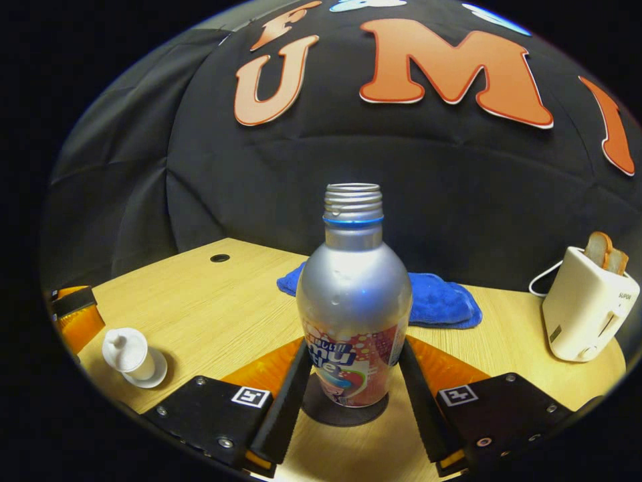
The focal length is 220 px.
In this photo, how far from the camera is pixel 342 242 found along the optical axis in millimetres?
90

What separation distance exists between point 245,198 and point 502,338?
563mm

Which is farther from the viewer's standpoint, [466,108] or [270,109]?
[270,109]

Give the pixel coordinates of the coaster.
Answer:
(343, 410)

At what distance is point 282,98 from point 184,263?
43.5 cm

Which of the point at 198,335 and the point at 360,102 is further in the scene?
the point at 360,102

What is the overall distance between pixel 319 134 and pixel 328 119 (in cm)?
3.2

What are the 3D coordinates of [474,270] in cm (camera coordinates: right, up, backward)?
(24.5, -5.4, -27.7)

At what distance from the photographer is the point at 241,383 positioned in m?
0.08

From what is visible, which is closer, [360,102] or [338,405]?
[338,405]

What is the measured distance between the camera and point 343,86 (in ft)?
0.83

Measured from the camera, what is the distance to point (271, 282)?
336mm

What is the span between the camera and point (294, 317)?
0.818 ft

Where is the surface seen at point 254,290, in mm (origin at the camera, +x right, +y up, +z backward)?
(-105, -85, -312)

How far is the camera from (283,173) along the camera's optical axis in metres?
0.39

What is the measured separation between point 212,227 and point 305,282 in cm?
60.9

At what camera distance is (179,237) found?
60.8 centimetres

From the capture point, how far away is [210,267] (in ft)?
1.28

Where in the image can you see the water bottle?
(353, 298)
